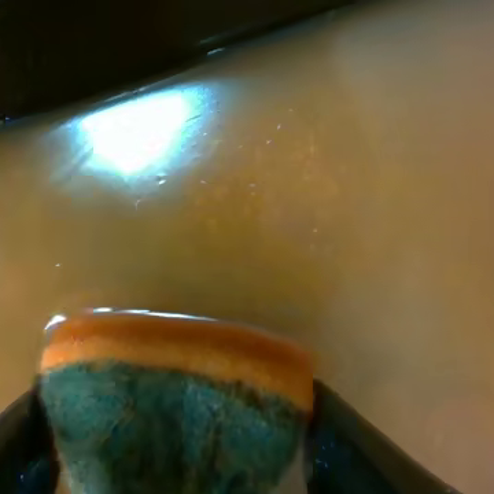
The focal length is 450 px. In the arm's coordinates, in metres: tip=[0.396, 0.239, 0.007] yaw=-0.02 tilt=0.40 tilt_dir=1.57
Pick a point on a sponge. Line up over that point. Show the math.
Sponge: pixel (174, 362)
Spot straight below the gripper: (177, 405)
Error right in the picture ~ 0.000 m
Error up in the picture ~ 0.014 m
Picture right, in the arm's axes = (cos(yaw), sin(yaw)) = (cos(-0.02), sin(-0.02)) = (1.000, -0.020)
Picture up, in the arm's axes = (-sin(yaw), cos(yaw)) = (0.020, 1.000)
Move = error right * picture right + error up * picture up = 0.000 * (1.000, -0.020) + 0.014 * (0.020, 1.000) = (0.000, 0.014) m
New position = tip + move = (0.396, 0.239) + (0.000, 0.014) = (0.396, 0.253) m
Length of the move = sqrt(0.000**2 + 0.014**2) = 0.014 m
Lined up already (within 0.02 m)? 0.014 < 0.02, so yes
